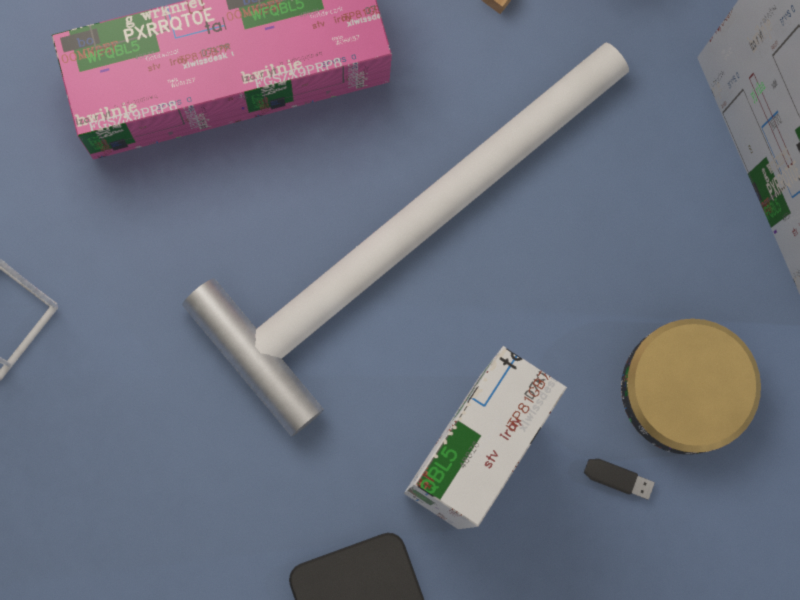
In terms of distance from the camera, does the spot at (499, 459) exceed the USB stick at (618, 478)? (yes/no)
no
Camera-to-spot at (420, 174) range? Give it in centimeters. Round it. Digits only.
114
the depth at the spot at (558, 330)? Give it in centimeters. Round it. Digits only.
113
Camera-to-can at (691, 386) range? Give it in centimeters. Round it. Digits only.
109
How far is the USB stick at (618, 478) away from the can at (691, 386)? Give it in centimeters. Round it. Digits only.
8
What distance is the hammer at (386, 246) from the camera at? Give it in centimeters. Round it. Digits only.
111
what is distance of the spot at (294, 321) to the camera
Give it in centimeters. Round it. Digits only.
110
